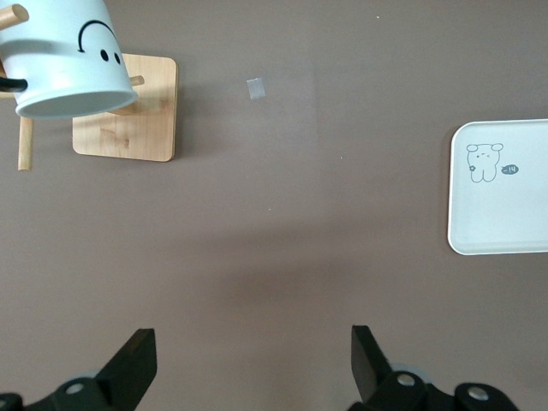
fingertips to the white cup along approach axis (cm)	9.2
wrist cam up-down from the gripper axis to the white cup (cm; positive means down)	-16.8
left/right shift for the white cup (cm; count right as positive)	-14.6
